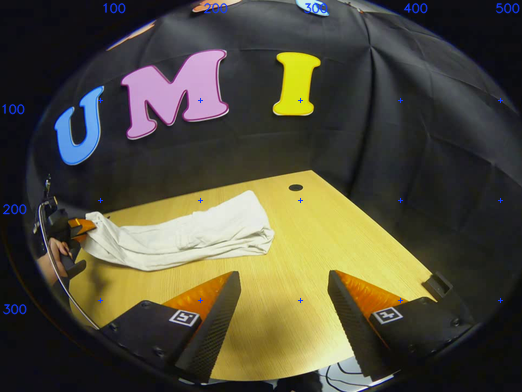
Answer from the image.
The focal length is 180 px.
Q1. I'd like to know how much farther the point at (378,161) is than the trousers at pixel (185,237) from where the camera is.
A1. 0.192 m

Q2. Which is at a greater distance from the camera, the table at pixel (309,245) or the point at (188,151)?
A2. The point at (188,151)

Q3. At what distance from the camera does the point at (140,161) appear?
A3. 0.536 m

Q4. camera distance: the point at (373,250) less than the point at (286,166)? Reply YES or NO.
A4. YES

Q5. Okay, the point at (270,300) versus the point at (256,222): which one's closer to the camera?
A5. The point at (270,300)

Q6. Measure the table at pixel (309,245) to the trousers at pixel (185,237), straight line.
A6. 0.347 m

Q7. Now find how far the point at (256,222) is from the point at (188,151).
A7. 0.386 m

